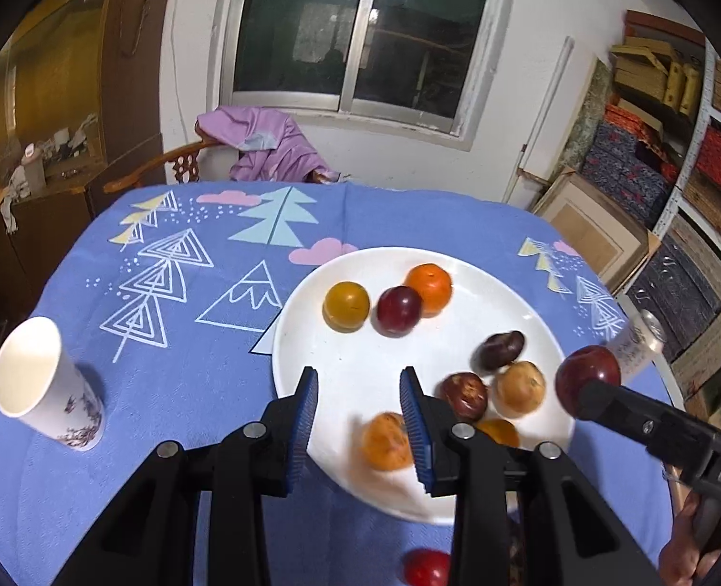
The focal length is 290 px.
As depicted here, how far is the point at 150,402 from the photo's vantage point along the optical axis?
16.8 cm

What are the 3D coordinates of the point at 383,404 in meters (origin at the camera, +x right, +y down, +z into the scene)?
(0.017, 0.082, 0.206)

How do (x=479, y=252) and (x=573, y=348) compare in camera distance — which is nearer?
(x=573, y=348)

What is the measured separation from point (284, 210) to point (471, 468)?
370 mm

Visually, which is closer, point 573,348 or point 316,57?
point 573,348

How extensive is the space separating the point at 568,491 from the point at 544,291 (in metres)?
0.382

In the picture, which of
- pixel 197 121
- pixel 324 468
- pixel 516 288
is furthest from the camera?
pixel 197 121

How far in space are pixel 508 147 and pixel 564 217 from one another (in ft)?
1.428

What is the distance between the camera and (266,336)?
0.235m

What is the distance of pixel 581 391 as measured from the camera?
101 millimetres

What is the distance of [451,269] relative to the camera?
0.307 m

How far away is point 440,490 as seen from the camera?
0.205 ft

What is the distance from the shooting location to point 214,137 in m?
0.786

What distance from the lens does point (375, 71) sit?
3.352ft

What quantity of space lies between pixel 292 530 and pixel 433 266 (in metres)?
0.244

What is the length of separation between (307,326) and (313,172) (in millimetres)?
613

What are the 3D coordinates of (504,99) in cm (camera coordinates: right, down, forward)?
(65.7, -89.0, 100.6)

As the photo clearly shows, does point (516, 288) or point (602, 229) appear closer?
point (516, 288)

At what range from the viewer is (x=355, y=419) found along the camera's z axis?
192 millimetres

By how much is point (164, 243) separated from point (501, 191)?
4.980 ft

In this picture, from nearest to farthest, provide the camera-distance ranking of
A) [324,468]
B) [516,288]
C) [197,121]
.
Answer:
[324,468] → [516,288] → [197,121]

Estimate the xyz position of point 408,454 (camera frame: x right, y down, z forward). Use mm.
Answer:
(29, 94, 152)

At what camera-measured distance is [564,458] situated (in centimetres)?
5.7
